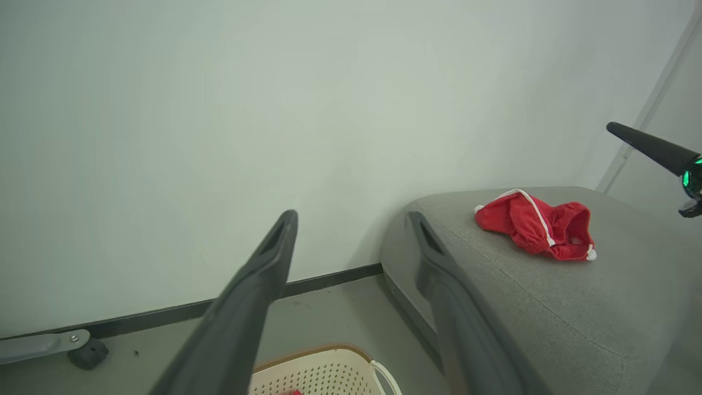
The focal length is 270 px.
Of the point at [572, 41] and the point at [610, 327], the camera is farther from the point at [572, 41].
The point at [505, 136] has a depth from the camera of 0.839 m.
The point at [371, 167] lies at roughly 0.671 m from the camera.
